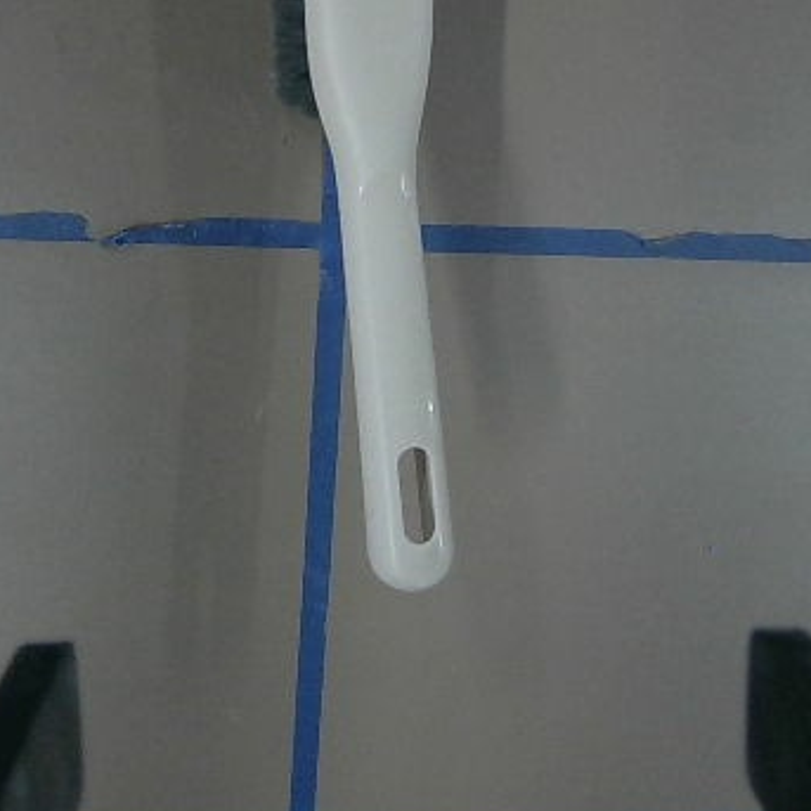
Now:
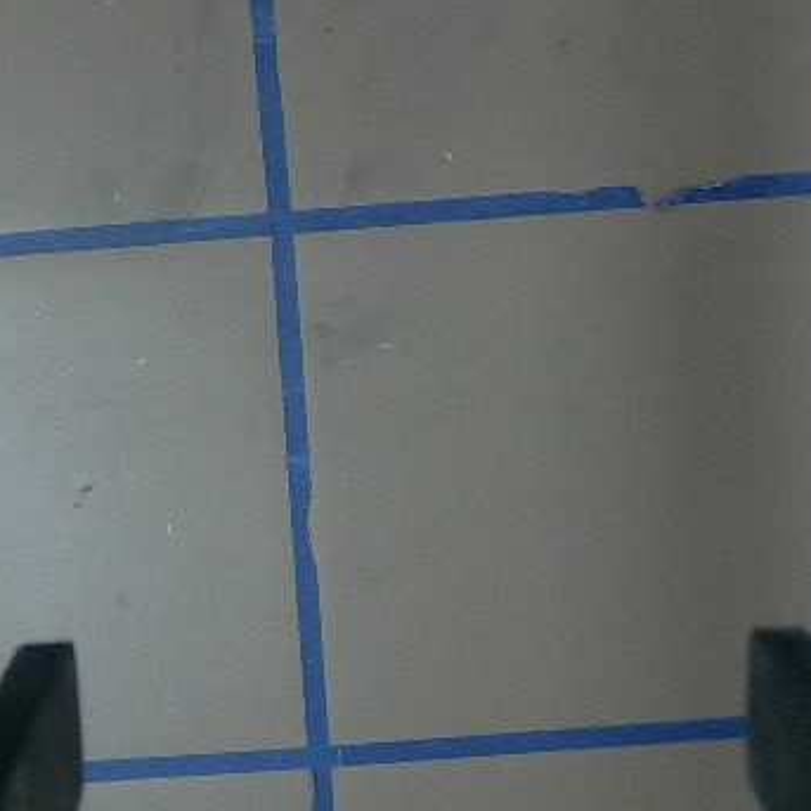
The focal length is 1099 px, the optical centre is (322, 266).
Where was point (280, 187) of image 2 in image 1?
out of view
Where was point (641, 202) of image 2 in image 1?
[86, 235]
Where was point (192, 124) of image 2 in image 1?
out of view
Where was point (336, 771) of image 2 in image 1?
out of view
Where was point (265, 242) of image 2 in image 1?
out of view
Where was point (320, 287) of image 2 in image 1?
out of view
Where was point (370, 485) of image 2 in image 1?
out of view
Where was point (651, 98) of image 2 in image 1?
[103, 107]
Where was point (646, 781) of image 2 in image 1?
out of view
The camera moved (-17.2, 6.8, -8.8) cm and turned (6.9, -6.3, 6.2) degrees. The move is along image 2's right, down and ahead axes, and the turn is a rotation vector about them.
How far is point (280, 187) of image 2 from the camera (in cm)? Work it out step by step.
Match in image 1: out of view, so can't triangulate
Depth ≈ 46.3 cm
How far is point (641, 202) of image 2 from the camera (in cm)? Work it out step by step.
Match in image 1: (86, 235)
Lens distortion: small
Without the rotation = (86, 235) rotated by (-6.9, 6.3, -6.2) degrees = (214, 386)
Parallax in x = 214 - 641 = -427 px
Pixels from centre = 214 - 322 = -108 px
Depth = (focal length × move right - pixels from centre × move ahead) / parallax = (1099 × (-17.2) - (-108) × (-8.8)) / (-427) = (-18902.8 - 950.4) / (-427) = -19853.2 / (-427) = 46.5 cm
